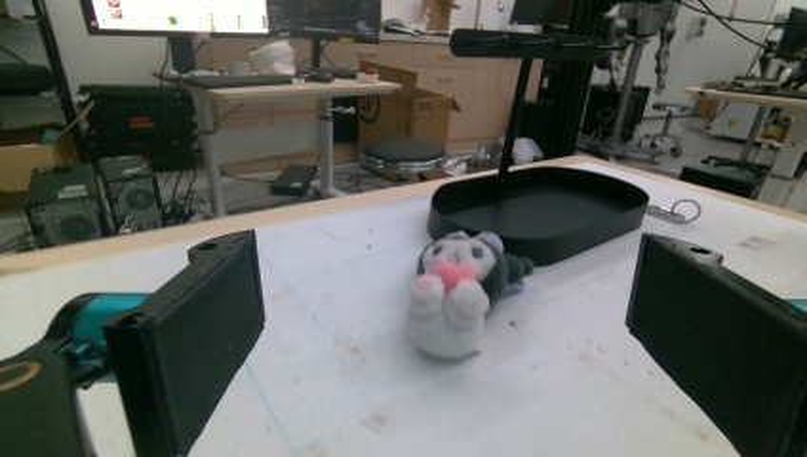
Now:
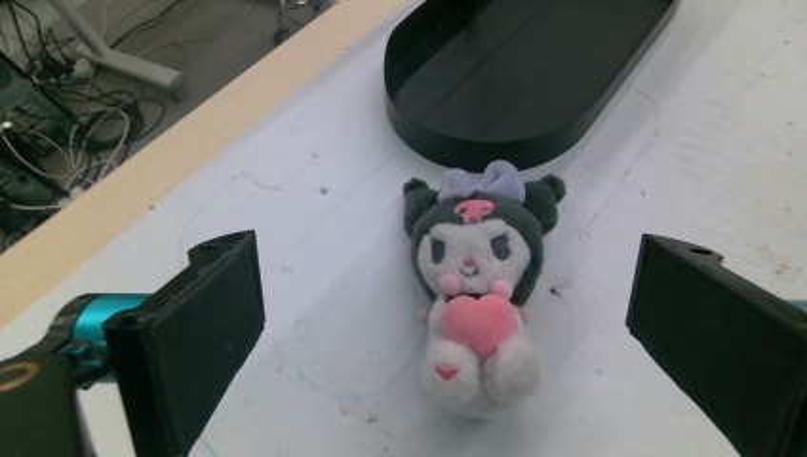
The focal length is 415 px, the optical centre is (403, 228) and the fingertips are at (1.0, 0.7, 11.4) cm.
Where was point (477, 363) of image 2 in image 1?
[444, 288]
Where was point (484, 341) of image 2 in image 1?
[453, 277]
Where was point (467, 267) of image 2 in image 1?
[453, 257]
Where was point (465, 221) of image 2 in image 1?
[459, 239]
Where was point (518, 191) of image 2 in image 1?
[498, 245]
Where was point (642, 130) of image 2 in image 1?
[600, 270]
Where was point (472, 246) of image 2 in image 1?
[460, 247]
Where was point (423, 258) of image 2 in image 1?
[427, 255]
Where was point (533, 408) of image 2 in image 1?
[478, 375]
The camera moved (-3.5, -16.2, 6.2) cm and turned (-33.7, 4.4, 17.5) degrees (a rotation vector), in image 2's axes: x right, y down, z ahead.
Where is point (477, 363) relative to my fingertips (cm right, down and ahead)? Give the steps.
In image 1: (444, 288)
Lens distortion: small
Without the rotation = (444, 288) rotated by (33.7, -4.4, -17.5) degrees = (391, 23)
Disparity in y = 23 − 363 = -340 px
Pixels from centre = 23 − 228 = -205 px
Depth = (focal length × move down − pixels from centre × move ahead) ÷ disparity = (415 × (-16.2) − (-205) × 6.2) ÷ (-340) = (-6723 − (-1271)) ÷ (-340) = -5452 ÷ (-340) = 16.0 cm
Right of the camera = (x − centre x) × depth ÷ focal length = (477 − 403) × 16.0 ÷ 415 = 2.9 cm
Down from the camera = (y − centre y) × depth ÷ focal length = (363 − 228) × 16.0 ÷ 415 = 5.2 cm
Offset = (right, down, depth) − fingertips = (2.9, 5.2, 16.0) − (1.0, 0.7, 11.4) = (1.9, 4.5, 4.6) cm
Is that point where the fingertips would close? no
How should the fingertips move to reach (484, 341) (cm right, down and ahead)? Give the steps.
In image 1: (453, 277)
Lens distortion: small
Without the rotation = (453, 277) rotated by (33.7, -4.4, -17.5) degrees = (397, 6)
Disparity in y = 6 − 341 = -335 px
Pixels from centre = 6 − 228 = -222 px
Depth = (focal length × move down − pixels from centre × move ahead) ÷ disparity = (415 × (-16.2) − (-222) × 6.2) ÷ (-335) = (-6723 − (-1376.4)) ÷ (-335) = -5346.6 ÷ (-335) = 16.0 cm
Right of the camera = (x − centre x) × depth ÷ focal length = (484 − 403) × 16.0 ÷ 415 = 3.1 cm
Down from the camera = (y − centre y) × depth ÷ focal length = (341 − 228) × 16.0 ÷ 415 = 4.4 cm
Offset = (right, down, depth) − fingertips = (3.1, 4.4, 16.0) − (1.0, 0.7, 11.4) = (2.1, 3.7, 4.6) cm
Is that point where the fingertips would close? no
